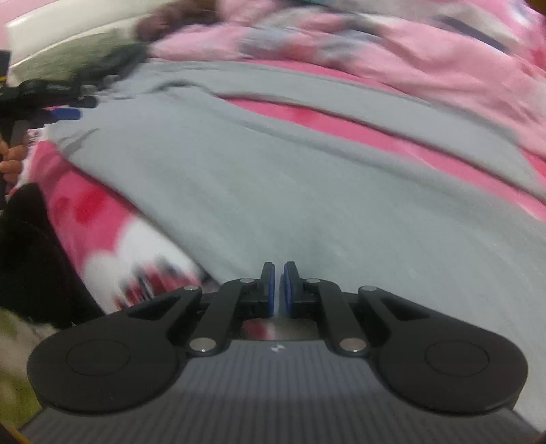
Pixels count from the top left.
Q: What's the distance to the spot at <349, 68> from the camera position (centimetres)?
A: 52.3 centimetres
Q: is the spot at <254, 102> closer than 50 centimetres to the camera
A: yes
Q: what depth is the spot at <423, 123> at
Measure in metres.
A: 0.330 metres
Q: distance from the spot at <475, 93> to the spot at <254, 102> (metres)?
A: 0.448 metres
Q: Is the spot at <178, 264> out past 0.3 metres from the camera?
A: no
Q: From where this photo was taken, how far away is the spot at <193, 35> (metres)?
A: 0.591 metres
